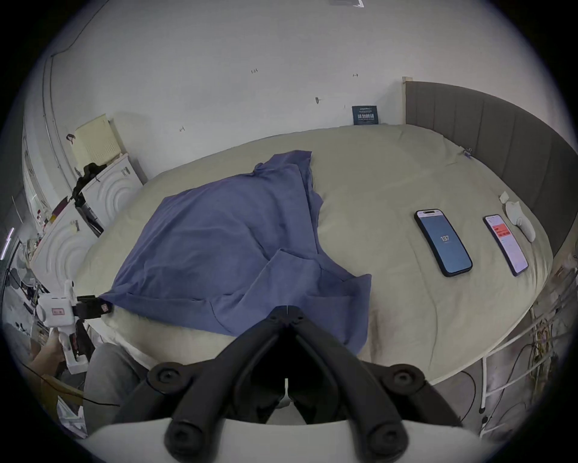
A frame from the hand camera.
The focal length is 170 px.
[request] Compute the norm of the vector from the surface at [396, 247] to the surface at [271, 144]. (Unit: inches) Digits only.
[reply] 31.3
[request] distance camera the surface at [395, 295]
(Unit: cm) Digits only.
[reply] 19.7
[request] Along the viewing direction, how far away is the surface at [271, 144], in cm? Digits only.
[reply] 81.9
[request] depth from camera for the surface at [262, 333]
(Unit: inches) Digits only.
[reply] 3.0
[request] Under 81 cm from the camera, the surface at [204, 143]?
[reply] No
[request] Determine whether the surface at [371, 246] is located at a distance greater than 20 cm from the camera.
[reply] Yes
